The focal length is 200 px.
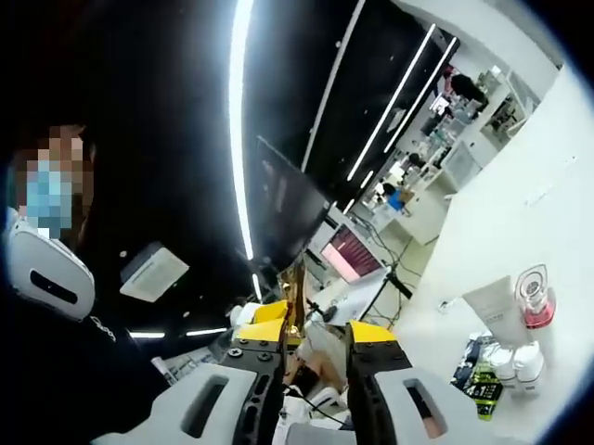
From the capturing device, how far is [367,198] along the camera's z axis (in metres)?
5.32

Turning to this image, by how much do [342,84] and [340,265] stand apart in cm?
326.4

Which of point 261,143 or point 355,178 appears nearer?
point 261,143

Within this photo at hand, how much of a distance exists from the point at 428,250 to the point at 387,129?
379.7 cm

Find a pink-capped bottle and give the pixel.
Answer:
(534, 298)

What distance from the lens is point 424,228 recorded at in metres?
2.57

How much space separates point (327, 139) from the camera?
3683 millimetres

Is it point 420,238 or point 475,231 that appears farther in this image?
point 420,238

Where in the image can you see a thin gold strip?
(295, 292)

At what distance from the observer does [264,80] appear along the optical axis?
1790 mm

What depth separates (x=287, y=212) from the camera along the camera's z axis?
81.1 centimetres

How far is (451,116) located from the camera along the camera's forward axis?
120.43 inches

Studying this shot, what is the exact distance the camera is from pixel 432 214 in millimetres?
2356

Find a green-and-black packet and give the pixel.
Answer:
[483,378]

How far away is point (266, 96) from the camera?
2.03m

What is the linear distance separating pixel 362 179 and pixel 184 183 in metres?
4.63

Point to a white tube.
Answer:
(490, 301)

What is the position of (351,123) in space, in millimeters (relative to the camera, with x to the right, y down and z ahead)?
(900, -2338, 3764)

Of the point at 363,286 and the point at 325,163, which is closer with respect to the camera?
the point at 363,286

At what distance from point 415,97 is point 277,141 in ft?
14.13

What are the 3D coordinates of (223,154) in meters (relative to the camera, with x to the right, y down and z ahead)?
(-1.115, -0.975, 2.195)
